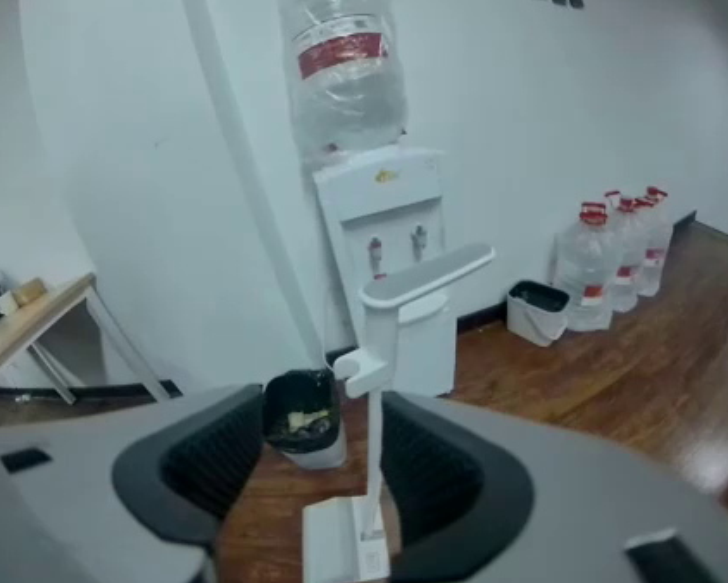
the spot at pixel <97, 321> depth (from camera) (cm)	78.4
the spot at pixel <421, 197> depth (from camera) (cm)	55.4
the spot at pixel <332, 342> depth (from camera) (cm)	110.7
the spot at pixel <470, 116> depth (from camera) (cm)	73.8
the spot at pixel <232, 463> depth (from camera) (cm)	7.9
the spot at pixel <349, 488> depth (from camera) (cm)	74.9
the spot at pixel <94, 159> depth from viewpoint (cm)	38.1
